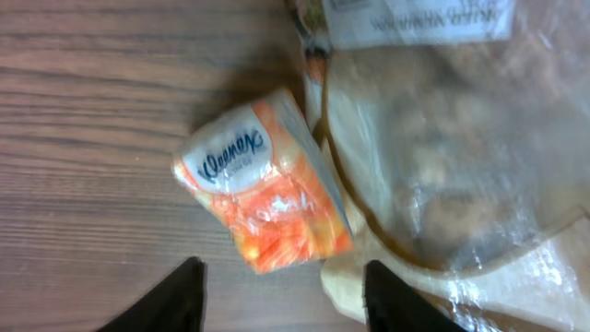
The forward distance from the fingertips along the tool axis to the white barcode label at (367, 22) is 2.1cm.
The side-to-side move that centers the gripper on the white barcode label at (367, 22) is 2.1cm right.
